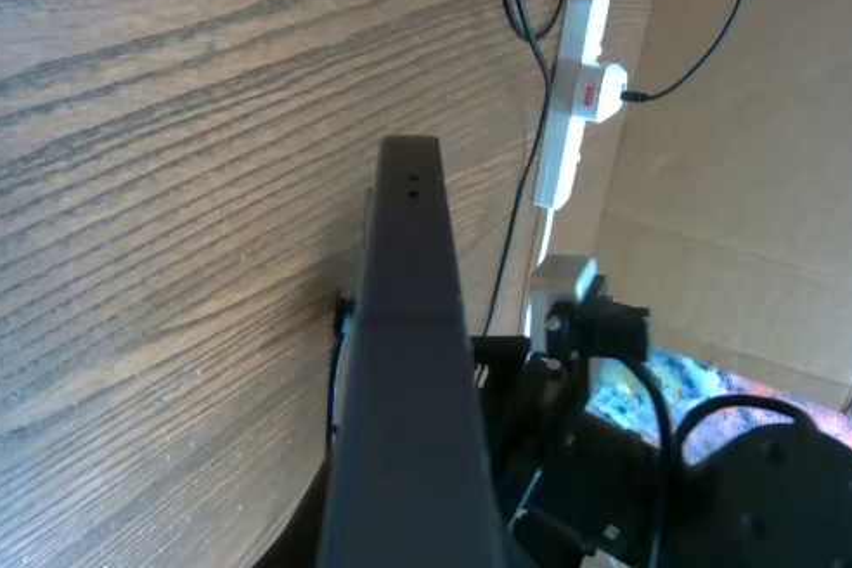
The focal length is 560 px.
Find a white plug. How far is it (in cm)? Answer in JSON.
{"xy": [587, 85], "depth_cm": 49.7}
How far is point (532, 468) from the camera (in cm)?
23.7
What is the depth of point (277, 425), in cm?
30.4
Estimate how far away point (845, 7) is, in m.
0.70
